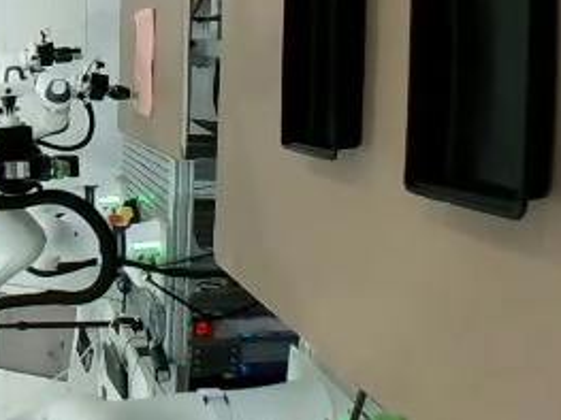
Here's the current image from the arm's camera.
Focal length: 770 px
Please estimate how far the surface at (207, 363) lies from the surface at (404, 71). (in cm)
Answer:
170.0 centimetres
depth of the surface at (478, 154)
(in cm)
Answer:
50.8 centimetres
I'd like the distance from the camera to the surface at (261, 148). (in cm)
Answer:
93.8 centimetres
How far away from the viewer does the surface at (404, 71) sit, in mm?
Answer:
607 millimetres
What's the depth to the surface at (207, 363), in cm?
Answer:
218.4 centimetres
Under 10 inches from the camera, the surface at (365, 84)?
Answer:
nope
